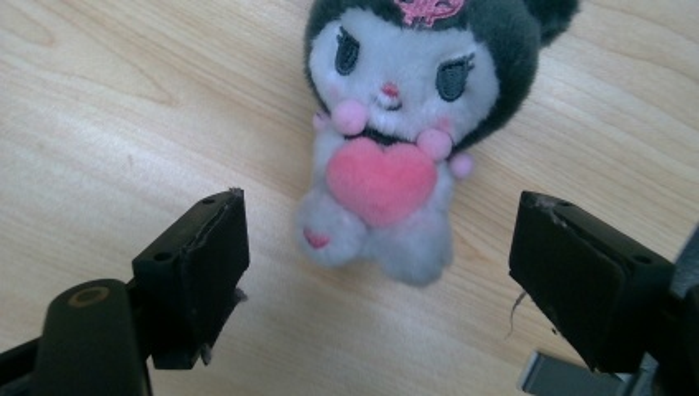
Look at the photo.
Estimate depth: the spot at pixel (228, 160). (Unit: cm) ~14.6 centimetres.
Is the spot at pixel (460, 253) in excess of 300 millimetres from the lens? No.
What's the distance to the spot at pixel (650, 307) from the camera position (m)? ~0.063 metres.
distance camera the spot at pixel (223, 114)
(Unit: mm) ~143 millimetres.
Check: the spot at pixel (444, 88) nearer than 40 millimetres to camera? No.
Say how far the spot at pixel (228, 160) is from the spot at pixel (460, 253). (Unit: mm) ~108 millimetres.
